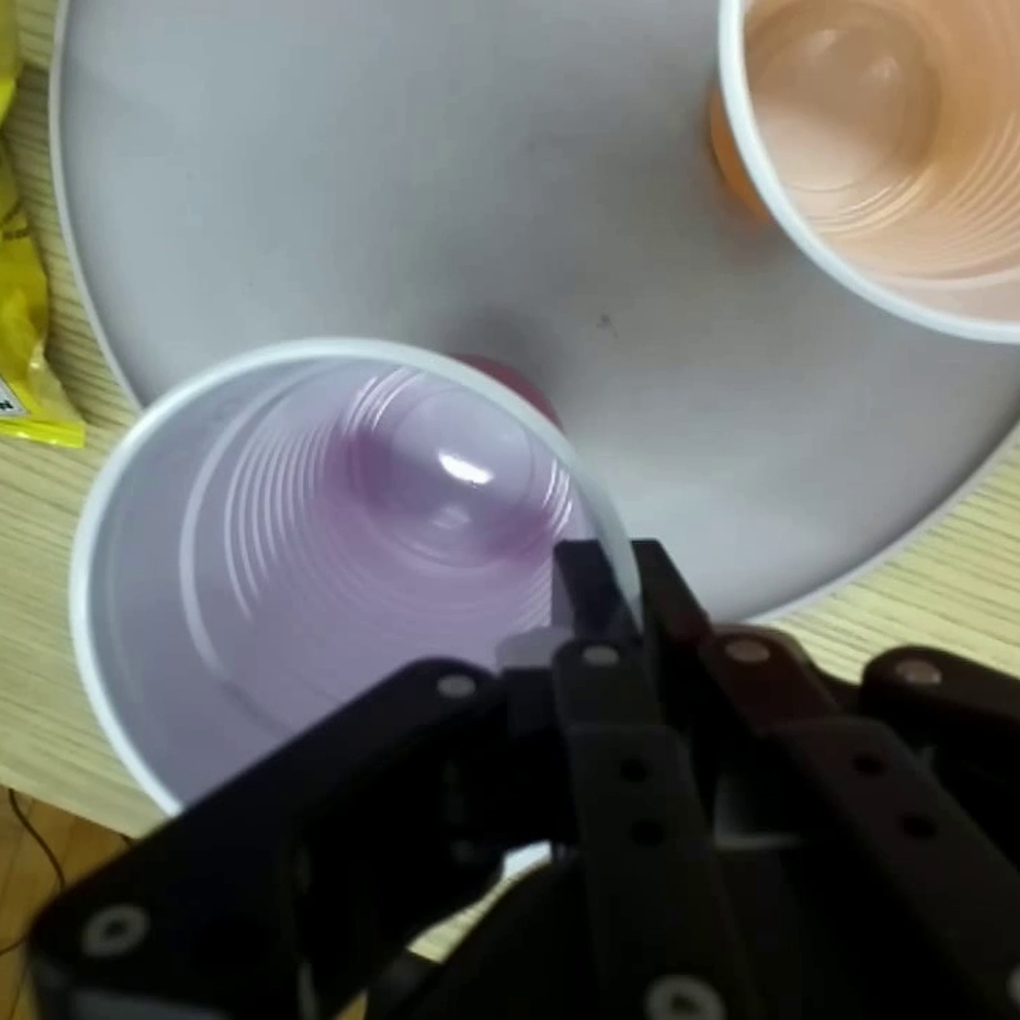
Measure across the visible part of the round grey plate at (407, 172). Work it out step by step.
Physical size ≈ 26.5 cm
Opposite edges: (54, 61), (1018, 422)
Apparent size = √((1018 - 54)² + (422 - 61)²) = 1029 px
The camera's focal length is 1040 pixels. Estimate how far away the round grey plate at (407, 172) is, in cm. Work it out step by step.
Depth = focal length · physical size / apparent size = 1040 · 26.5 / 1029 = 26.8 cm
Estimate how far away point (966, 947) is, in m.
0.07
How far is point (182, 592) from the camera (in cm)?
18.9
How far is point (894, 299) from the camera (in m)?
0.15
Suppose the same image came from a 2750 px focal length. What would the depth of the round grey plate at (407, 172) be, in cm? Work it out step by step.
Depth = focal length · physical size / apparent size = 2750 · 26.5 / 1029 = 70.8 cm
